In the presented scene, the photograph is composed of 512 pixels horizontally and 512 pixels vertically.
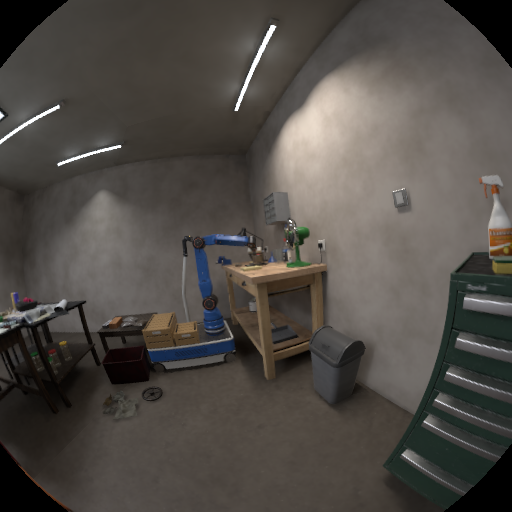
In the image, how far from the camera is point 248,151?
2844 millimetres

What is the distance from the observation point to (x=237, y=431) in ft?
2.625

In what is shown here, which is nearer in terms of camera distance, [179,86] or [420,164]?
[420,164]

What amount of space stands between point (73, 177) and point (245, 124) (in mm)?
3074

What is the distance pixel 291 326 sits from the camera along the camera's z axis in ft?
5.936

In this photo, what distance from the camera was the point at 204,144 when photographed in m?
2.453

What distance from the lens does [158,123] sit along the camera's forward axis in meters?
1.697

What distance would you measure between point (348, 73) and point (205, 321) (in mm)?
2335

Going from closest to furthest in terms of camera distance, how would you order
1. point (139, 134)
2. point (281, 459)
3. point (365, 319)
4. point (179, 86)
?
point (281, 459), point (365, 319), point (179, 86), point (139, 134)

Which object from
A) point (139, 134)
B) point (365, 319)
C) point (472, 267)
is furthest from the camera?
point (139, 134)

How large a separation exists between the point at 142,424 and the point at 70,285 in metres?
2.764

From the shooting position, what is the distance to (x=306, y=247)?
66.17 inches

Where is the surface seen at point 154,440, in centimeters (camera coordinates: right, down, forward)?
(-61.3, 111.4, 64.5)

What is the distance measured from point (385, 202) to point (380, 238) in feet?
0.670

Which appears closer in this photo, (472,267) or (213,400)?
(472,267)

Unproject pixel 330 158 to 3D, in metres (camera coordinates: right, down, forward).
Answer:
(0.537, -0.702, 1.182)

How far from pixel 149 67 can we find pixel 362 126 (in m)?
1.732

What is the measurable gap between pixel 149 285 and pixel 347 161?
288.5cm

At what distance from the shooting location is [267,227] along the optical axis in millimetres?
2508

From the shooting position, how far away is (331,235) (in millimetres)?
1332

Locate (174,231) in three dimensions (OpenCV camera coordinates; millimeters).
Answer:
(-1226, -369, 2683)

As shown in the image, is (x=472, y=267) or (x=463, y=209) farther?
(x=463, y=209)

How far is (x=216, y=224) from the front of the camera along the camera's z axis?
2880 mm
